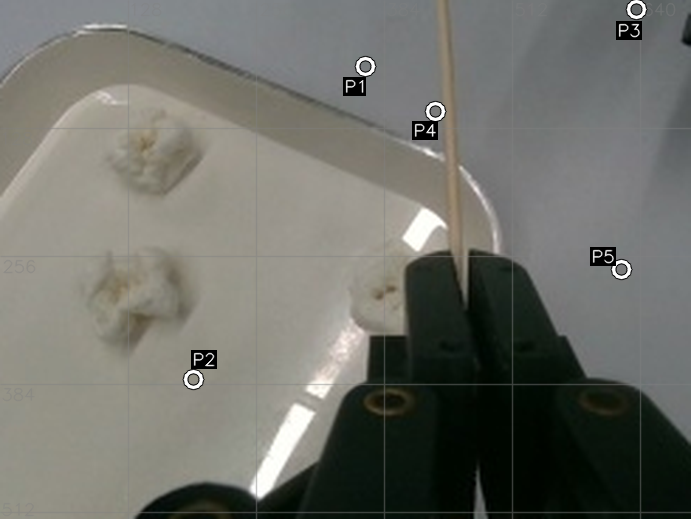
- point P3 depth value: 7.1 inches
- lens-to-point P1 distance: 7.4 inches
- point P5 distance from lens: 6.1 inches
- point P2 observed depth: 6.4 inches
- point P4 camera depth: 7.1 inches
